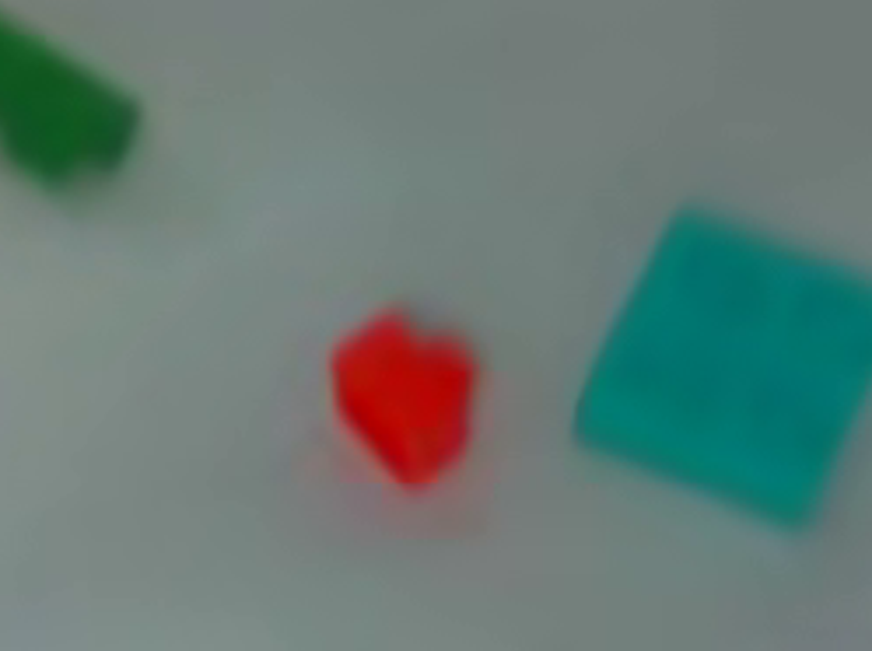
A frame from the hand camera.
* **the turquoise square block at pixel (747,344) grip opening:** 31 millimetres
